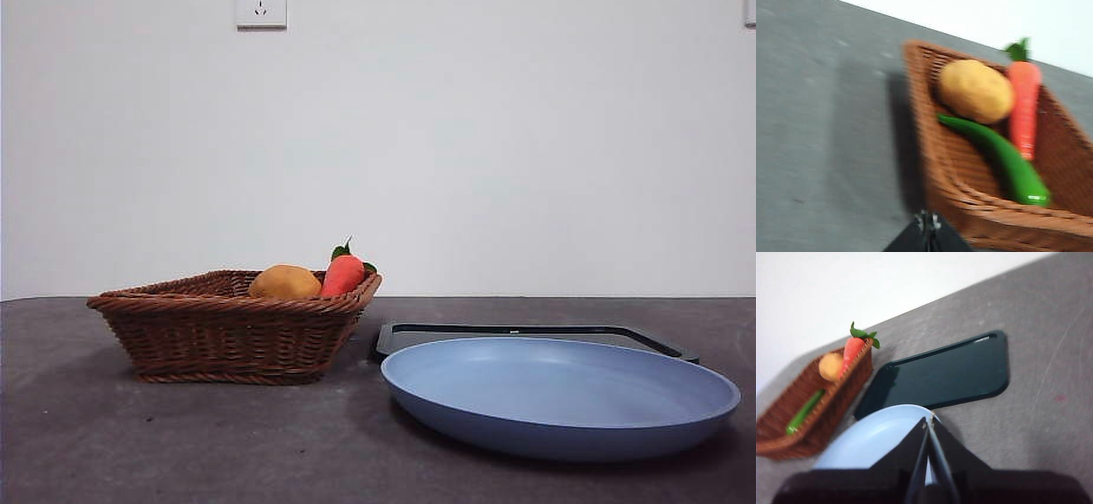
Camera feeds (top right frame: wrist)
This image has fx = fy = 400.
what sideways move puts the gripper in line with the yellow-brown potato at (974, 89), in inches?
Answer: 2.0 right
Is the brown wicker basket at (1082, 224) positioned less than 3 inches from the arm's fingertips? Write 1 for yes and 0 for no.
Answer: 0
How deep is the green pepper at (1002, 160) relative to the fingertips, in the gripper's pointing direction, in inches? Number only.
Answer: 9.3
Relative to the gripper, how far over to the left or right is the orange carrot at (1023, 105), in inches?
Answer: 4.3 right
